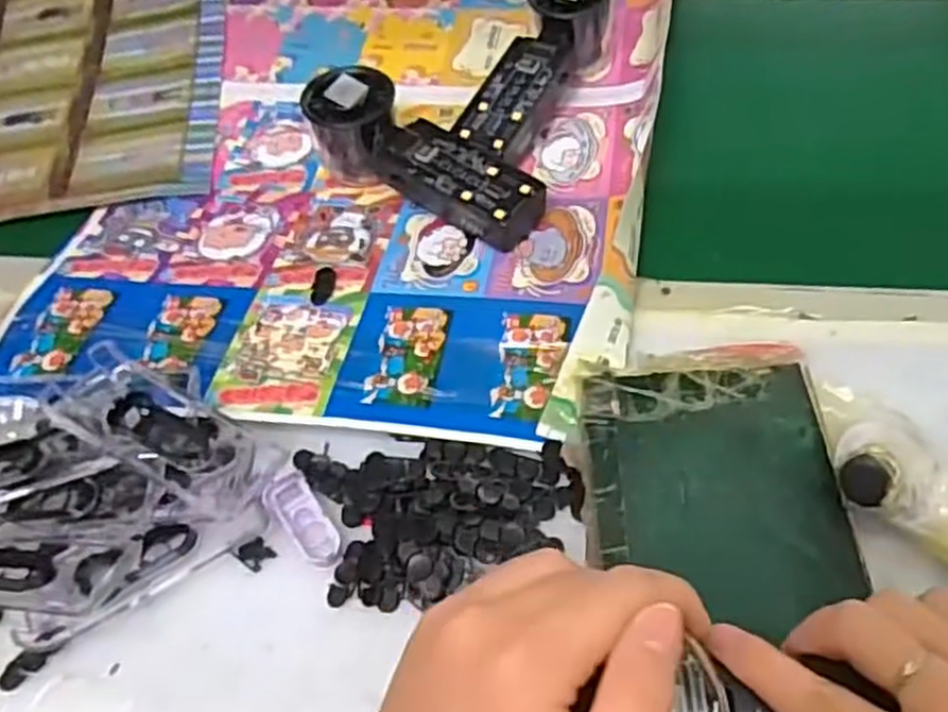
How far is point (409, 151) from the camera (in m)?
0.469
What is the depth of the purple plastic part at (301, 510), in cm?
37.3
